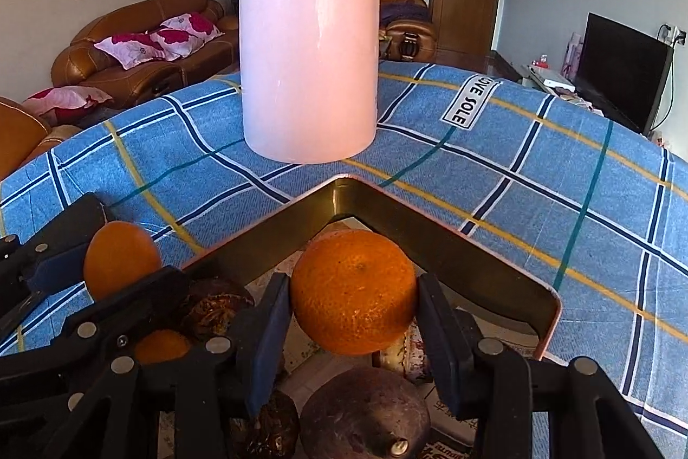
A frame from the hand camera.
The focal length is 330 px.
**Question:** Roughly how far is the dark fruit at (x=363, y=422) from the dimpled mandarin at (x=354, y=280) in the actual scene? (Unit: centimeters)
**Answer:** 5.0 centimeters

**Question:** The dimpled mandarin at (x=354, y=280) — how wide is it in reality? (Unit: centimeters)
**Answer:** 4.2 centimeters

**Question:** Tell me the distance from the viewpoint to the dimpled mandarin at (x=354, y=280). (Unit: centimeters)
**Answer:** 10.4 centimeters

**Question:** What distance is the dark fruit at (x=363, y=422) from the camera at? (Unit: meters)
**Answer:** 0.092 meters

